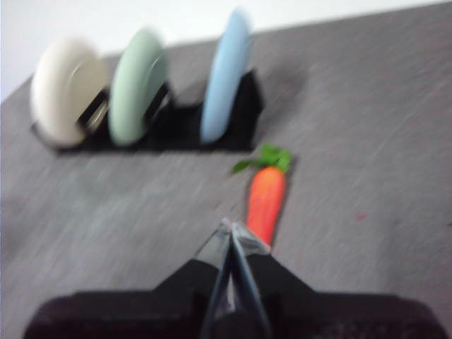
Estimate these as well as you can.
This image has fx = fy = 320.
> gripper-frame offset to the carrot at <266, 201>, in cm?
Right by 4.3 centimetres; down by 10.4 centimetres; forward by 22.9 centimetres.
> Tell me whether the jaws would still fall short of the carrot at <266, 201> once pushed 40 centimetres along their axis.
No.
